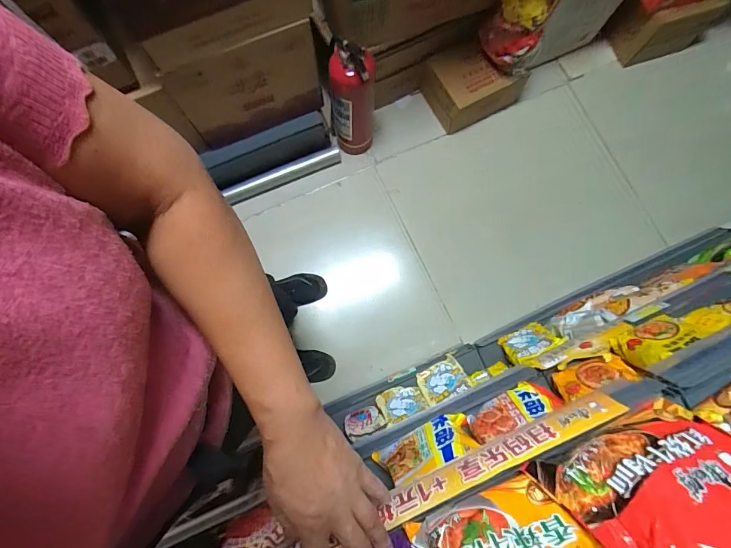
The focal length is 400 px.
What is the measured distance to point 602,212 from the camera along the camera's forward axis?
1.497 m

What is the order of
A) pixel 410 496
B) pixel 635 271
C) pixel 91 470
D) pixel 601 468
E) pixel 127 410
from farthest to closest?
pixel 635 271 → pixel 410 496 → pixel 601 468 → pixel 127 410 → pixel 91 470

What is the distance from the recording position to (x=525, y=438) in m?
0.440

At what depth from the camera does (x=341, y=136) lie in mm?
1388

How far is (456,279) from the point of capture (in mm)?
1653

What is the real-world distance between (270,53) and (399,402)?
97.8cm

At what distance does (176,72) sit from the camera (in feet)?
3.232

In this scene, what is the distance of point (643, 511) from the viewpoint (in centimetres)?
31.4

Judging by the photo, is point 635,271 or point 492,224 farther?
point 492,224

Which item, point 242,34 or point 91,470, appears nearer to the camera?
point 91,470

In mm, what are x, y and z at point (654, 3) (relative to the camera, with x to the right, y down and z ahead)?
(960, -901, 1315)

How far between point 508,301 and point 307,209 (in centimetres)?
88.7

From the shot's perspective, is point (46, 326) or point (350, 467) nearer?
point (46, 326)

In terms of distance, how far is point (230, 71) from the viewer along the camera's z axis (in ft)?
3.334

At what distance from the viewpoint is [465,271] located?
1.640 meters

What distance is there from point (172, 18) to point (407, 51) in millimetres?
702

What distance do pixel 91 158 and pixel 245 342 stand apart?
0.521 feet

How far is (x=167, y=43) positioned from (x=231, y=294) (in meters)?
0.896

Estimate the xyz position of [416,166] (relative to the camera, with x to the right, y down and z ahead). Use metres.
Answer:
(0.190, -0.406, 1.486)

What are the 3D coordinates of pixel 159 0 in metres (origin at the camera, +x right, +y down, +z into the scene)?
(-0.427, -0.566, 0.819)

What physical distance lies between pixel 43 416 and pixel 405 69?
1.407 meters

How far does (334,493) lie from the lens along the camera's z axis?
341 mm

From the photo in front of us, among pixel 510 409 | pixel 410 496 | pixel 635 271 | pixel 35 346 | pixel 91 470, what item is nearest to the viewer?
pixel 35 346
